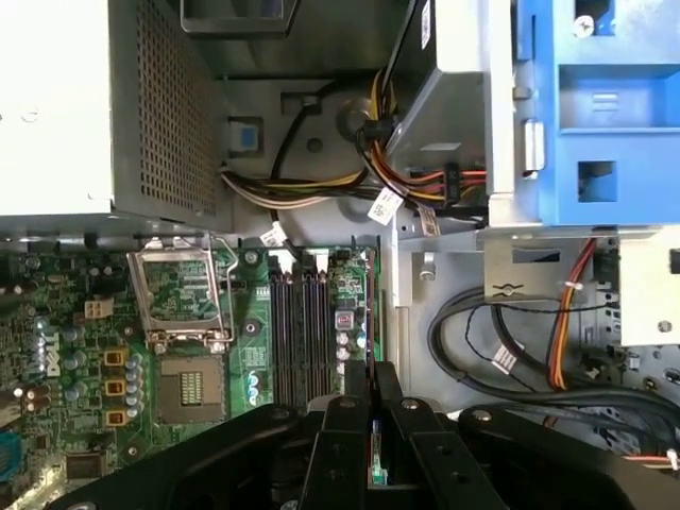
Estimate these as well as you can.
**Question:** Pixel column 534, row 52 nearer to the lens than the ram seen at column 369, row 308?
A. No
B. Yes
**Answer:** B.

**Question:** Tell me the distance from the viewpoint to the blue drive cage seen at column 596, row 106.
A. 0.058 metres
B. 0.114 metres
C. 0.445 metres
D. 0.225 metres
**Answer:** B.

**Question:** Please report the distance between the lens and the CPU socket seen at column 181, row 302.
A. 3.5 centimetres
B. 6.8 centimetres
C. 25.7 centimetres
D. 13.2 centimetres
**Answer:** C.

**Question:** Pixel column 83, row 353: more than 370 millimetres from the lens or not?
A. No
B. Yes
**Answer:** A.

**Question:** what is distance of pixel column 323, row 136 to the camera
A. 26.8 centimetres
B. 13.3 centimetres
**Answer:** A.

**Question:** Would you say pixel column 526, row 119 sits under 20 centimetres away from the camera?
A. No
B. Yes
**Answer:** B.

